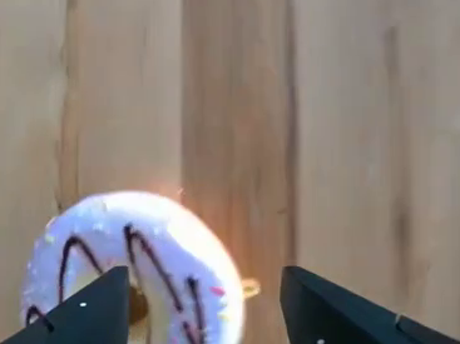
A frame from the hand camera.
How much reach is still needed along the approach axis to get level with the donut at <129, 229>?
Approximately 2.9 centimeters.
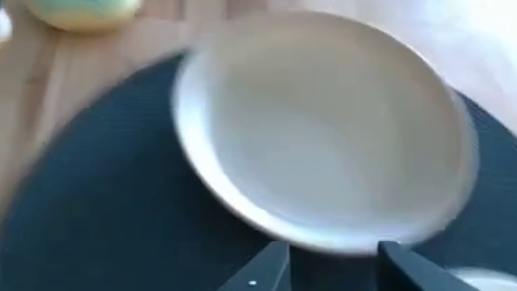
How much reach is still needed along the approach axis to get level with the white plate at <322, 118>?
Approximately 22.7 centimeters.
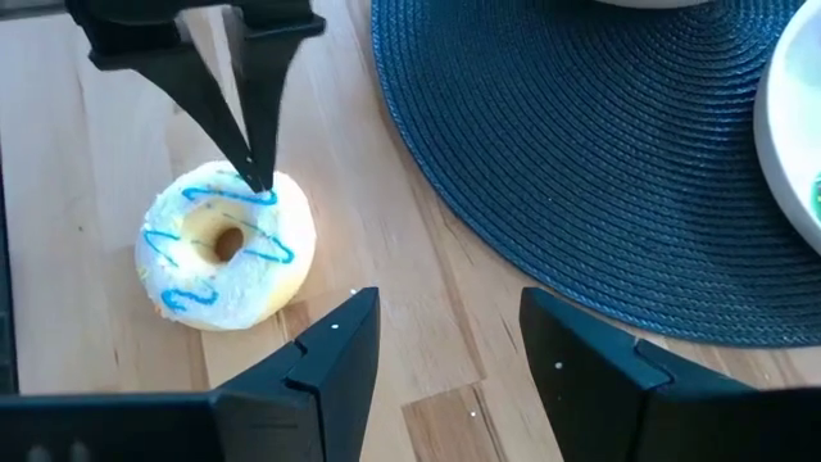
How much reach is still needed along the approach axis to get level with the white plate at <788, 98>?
Approximately 12.2 centimeters.
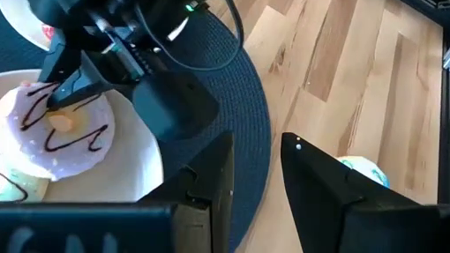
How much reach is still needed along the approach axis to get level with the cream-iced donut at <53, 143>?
Approximately 8.6 centimeters.
